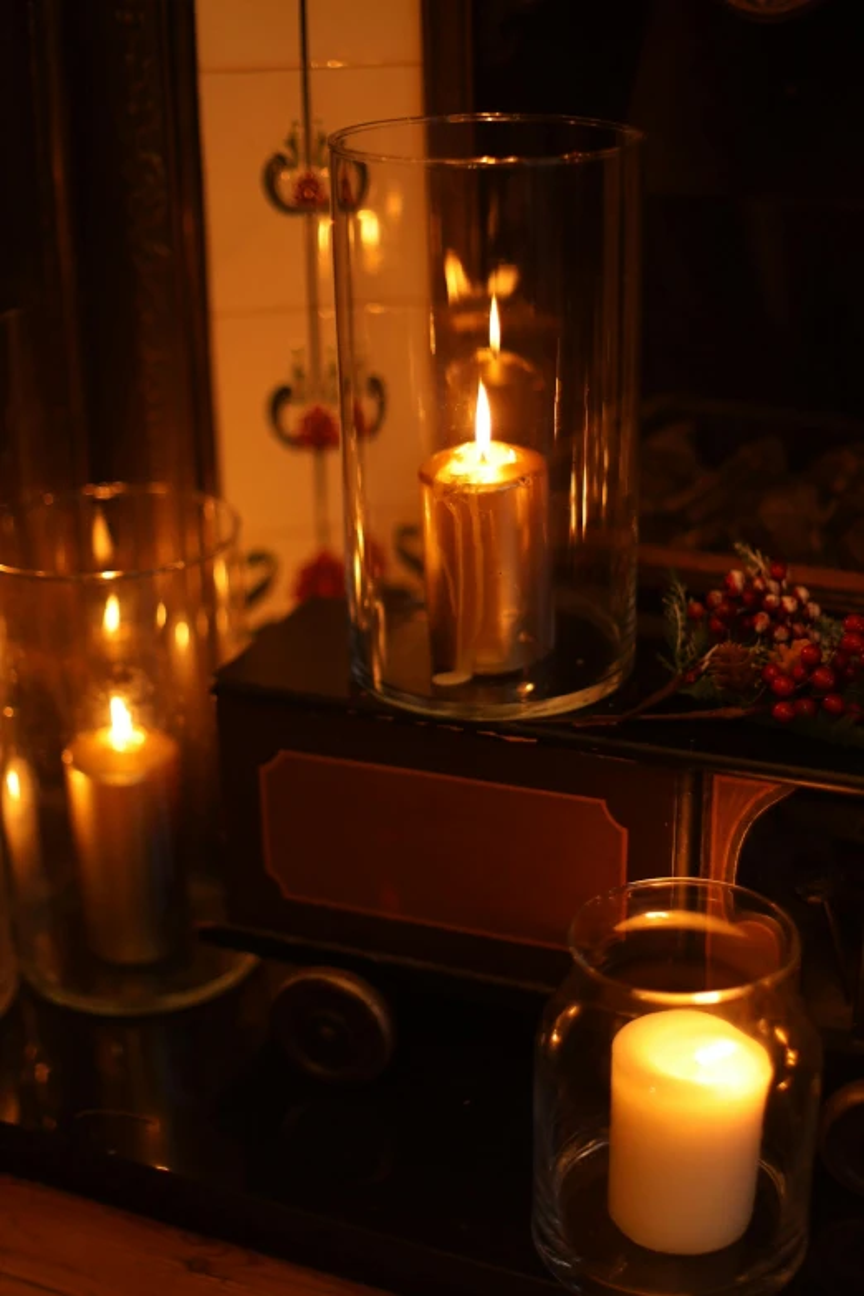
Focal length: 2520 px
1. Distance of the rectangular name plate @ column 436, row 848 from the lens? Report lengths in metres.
1.27
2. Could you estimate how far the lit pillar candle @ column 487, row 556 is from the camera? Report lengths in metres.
1.25
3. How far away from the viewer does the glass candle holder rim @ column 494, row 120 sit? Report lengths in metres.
1.29
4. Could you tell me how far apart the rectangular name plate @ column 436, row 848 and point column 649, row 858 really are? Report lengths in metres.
0.11
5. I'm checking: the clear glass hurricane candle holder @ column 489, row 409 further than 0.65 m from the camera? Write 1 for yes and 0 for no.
1
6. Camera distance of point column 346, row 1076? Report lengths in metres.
1.34
